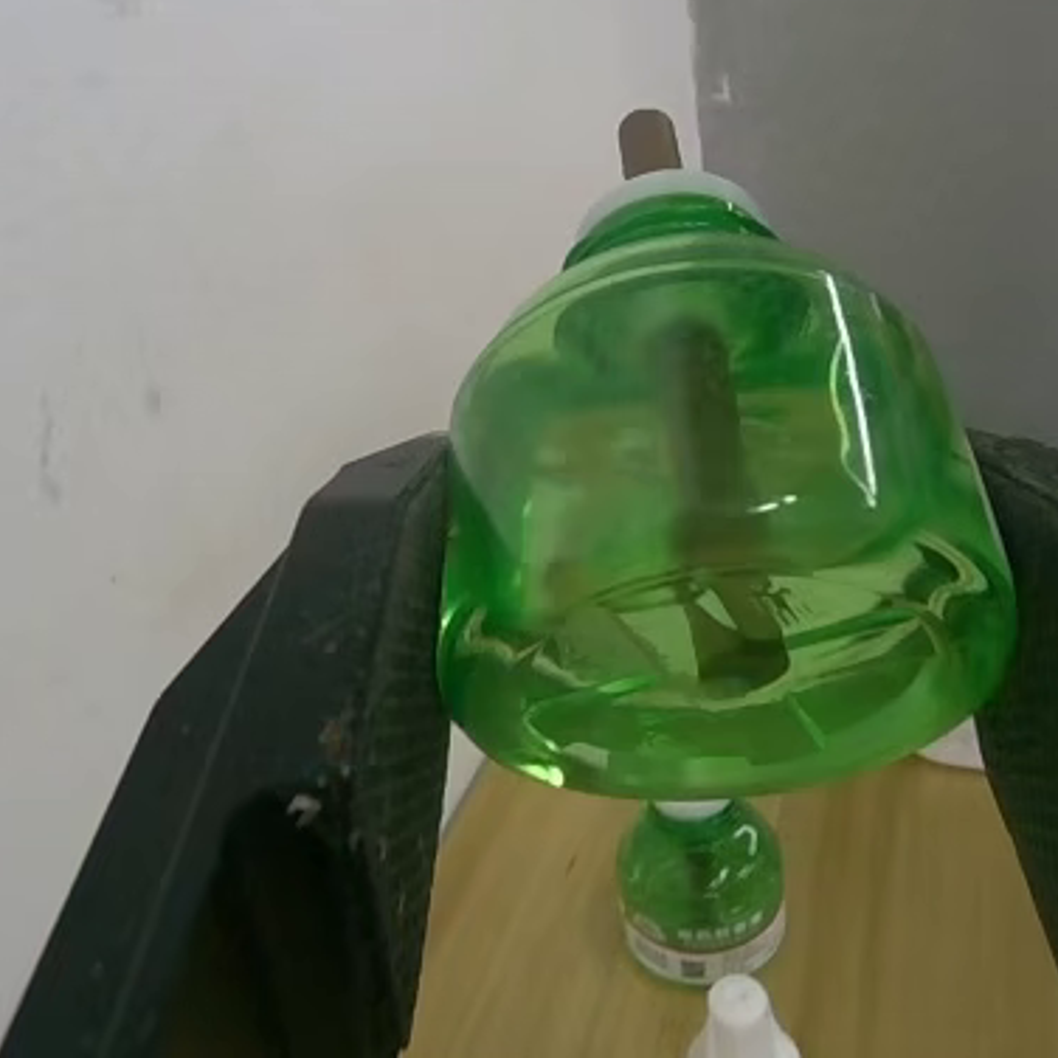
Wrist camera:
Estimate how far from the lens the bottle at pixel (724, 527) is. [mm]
75 millimeters

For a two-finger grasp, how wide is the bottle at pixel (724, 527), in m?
0.039 meters

